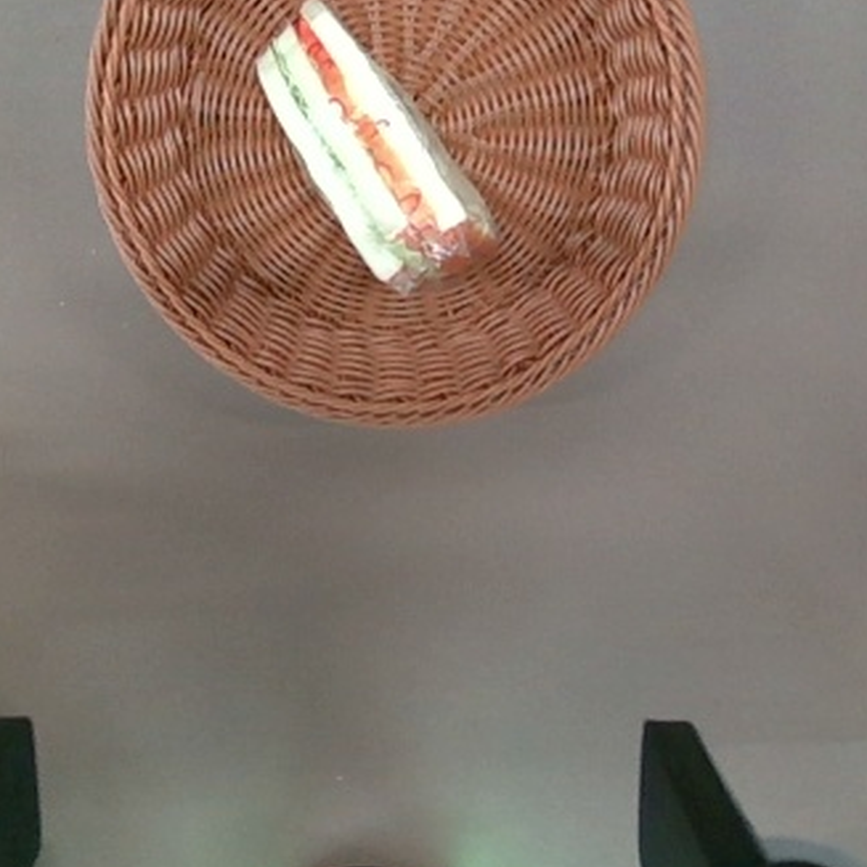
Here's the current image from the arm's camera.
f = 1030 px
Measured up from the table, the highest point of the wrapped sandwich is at 13 centimetres.
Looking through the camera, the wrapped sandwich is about 43 centimetres away.
